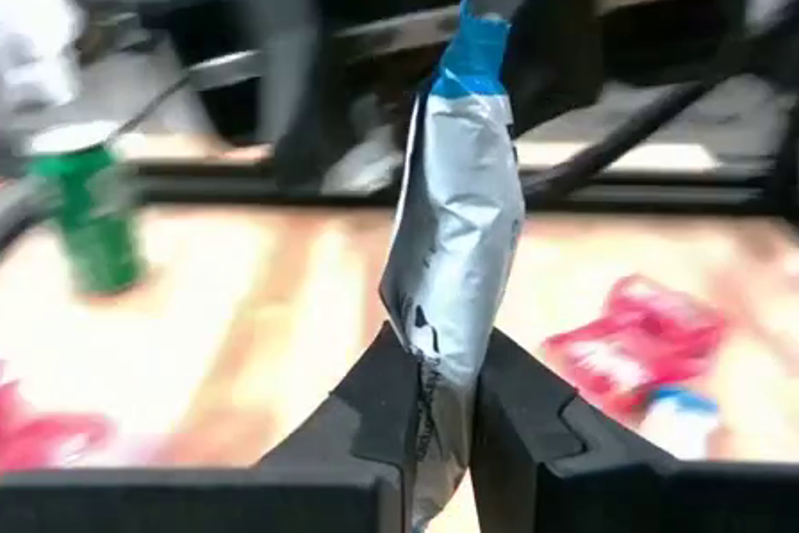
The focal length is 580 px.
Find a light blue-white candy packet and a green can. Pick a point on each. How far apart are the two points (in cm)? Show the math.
Light blue-white candy packet: at (459, 220), depth ≈ 8.2 cm
Green can: at (75, 168), depth ≈ 39.5 cm
Offset across the image ≈ 22.6 cm
Depth offset = 39.5 - 8.2 = 31.3 cm
Distance = √(offset across the image² + depth offset²) = √(22.6² + 31.3²) = 38.6 cm
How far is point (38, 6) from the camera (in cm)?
307.6
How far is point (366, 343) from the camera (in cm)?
41.3
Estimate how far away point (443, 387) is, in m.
0.084
